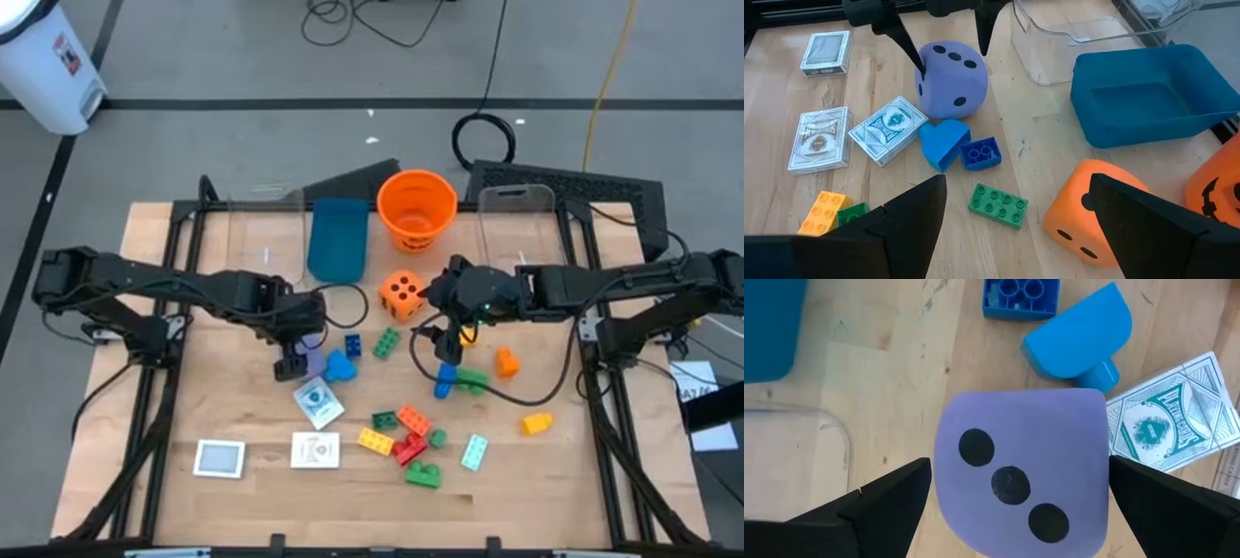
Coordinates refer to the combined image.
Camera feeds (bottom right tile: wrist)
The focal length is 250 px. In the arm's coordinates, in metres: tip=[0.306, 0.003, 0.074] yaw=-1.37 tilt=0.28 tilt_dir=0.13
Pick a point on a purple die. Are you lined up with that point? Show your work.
Purple die: at (1023, 469)
Spot straight below the gripper: (1017, 464)
Offset right in the image ≈ 0.002 m
Offset up in the image ≈ 0.000 m
Image right, in the arm's axes = (cos(yaw), sin(yaw)) = (cos(-1.37), sin(-1.37)) = (0.199, -0.980)
Image up, in the arm's axes = (-sin(yaw), cos(yaw)) = (0.980, 0.199)
Move = offset right × image right + offset up × image up = 0.002 × (0.199, -0.980) + 0.000 × (0.980, 0.199) = (0.000, -0.002) m
Target = tip + move = (0.306, 0.003) + (0.000, -0.002) = (0.306, 0.001) m
Distance to move = √(0.000² + (-0.002)²) = 0.002 m
Lined up (within 0.02 m)? 0.002 < 0.02, so yes
